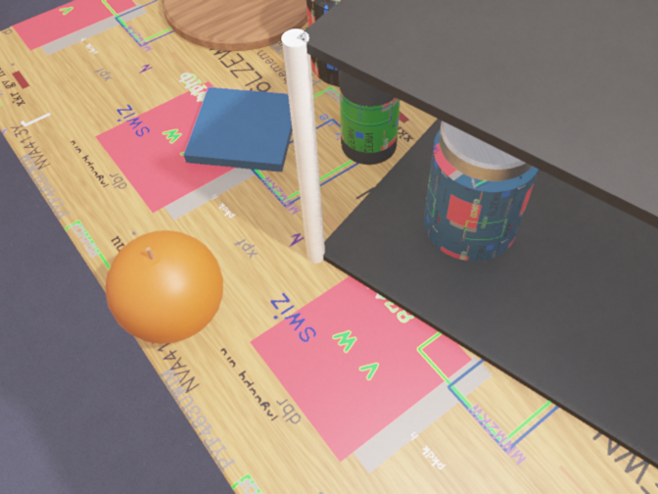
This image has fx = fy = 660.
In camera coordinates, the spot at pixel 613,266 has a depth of 46.9 cm.
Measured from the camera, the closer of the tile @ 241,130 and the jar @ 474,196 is the jar.
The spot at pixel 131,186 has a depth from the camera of 53.5 cm.
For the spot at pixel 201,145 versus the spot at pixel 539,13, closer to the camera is the spot at pixel 539,13.
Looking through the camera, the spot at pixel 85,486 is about 106.2 cm away.
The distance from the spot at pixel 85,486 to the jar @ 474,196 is 90.7 cm.
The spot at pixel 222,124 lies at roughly 55.7 cm from the camera.
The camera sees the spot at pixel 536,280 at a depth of 46.5 cm.
